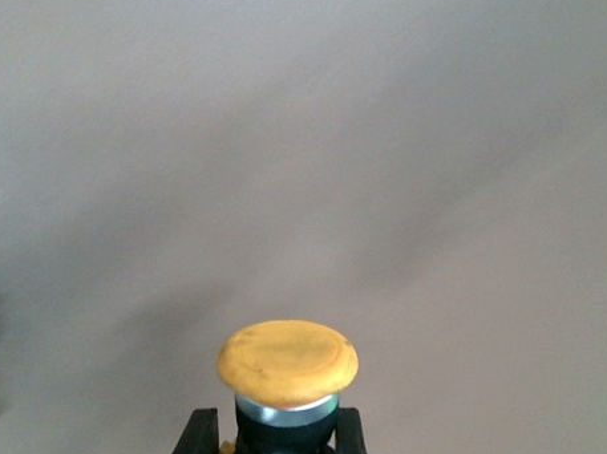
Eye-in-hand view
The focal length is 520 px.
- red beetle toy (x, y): not in the image
